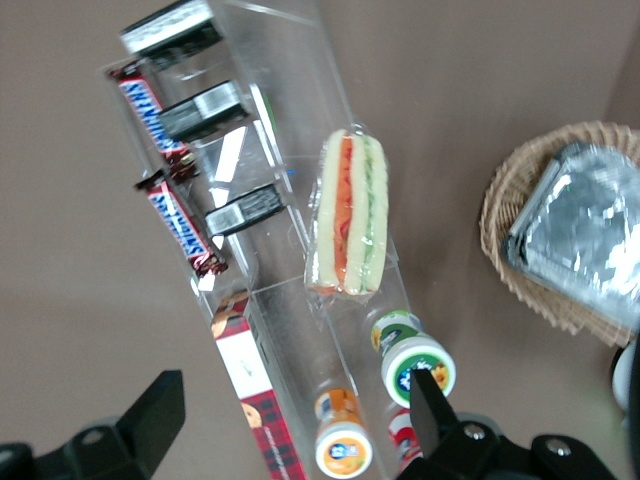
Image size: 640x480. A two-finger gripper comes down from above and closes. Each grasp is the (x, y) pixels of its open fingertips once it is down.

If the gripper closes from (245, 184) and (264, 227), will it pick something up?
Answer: Yes

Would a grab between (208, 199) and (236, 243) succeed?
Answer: Yes

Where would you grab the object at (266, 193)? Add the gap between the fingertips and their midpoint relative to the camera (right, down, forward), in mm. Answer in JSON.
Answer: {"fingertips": [[238, 184], [262, 231]], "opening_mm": 52, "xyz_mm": [-74, -32, 383]}

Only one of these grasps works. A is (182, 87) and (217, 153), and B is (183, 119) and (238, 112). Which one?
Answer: A

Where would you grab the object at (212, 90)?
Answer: [[197, 88], [223, 141]]

